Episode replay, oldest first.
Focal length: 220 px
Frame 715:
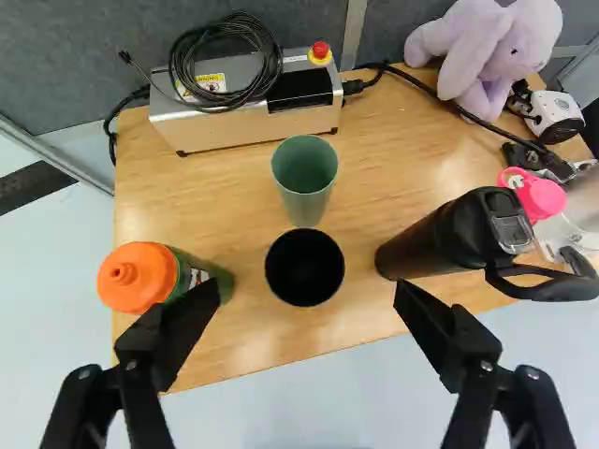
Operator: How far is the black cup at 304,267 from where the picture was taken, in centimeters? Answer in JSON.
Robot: {"result_cm": 37.6}
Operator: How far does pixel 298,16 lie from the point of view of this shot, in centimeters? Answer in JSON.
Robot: {"result_cm": 46.7}
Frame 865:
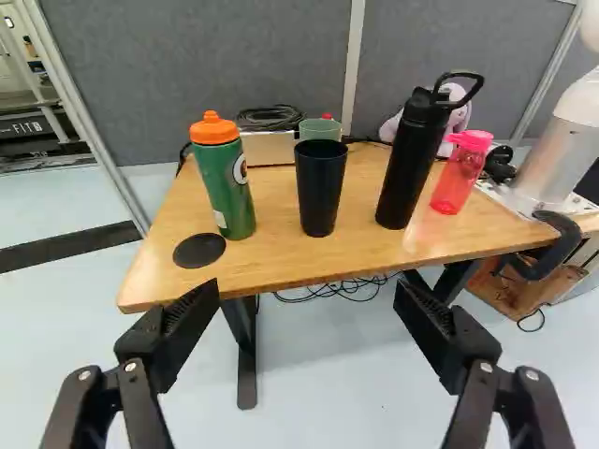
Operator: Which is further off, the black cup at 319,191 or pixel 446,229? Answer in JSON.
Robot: {"result": "pixel 446,229"}
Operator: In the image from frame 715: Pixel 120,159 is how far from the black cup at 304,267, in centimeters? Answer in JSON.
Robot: {"result_cm": 47.3}
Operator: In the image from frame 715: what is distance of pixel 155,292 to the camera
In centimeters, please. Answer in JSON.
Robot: {"result_cm": 20.9}
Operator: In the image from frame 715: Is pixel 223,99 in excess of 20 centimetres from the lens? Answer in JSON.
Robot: {"result": true}
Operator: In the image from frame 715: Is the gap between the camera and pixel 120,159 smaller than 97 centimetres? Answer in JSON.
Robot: {"result": true}
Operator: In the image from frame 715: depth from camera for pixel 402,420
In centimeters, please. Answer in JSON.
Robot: {"result_cm": 91.5}
